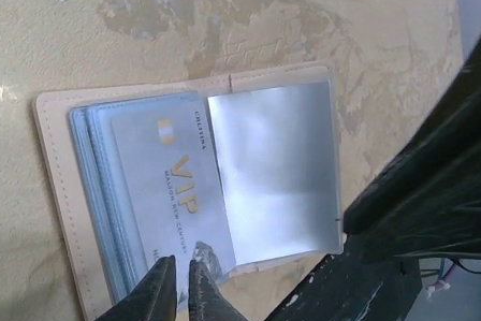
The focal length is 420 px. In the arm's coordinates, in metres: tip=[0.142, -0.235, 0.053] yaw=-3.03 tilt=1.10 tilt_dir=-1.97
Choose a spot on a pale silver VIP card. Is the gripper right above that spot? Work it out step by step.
Pale silver VIP card: at (165, 147)
Where the gripper would land: (130, 262)
Gap right in the picture ≈ 0.015 m
Gap up in the picture ≈ 0.049 m
Picture right, in the arm's axes = (cos(yaw), sin(yaw)) = (cos(-3.03), sin(-3.03)) = (-0.994, -0.111)
Picture up, in the arm's axes = (-sin(yaw), cos(yaw)) = (0.111, -0.994)
Move = gap right · picture right + gap up · picture up = 0.015 · (-0.994, -0.111) + 0.049 · (0.111, -0.994) = (-0.009, -0.050) m
Target = tip + move = (0.142, -0.235) + (-0.009, -0.050) = (0.133, -0.285) m
Length of the move = √((-0.009)² + (-0.050)²) = 0.051 m
Lined up (within 0.02 m)? 0.051 ≥ 0.02, so no
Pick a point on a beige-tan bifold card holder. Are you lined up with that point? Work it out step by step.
Beige-tan bifold card holder: at (213, 170)
Where the gripper would land: (130, 262)
Gap right in the picture ≈ 0.045 m
Gap up in the picture ≈ 0.042 m
Picture right, in the arm's axes = (cos(yaw), sin(yaw)) = (cos(-3.03), sin(-3.03)) = (-0.994, -0.111)
Picture up, in the arm's axes = (-sin(yaw), cos(yaw)) = (0.111, -0.994)
Move = gap right · picture right + gap up · picture up = 0.045 · (-0.994, -0.111) + 0.042 · (0.111, -0.994) = (-0.040, -0.047) m
Target = tip + move = (0.142, -0.235) + (-0.040, -0.047) = (0.102, -0.282) m
Length of the move = √((-0.040)² + (-0.047)²) = 0.062 m
Lined up (within 0.02 m)? 0.062 ≥ 0.02, so no
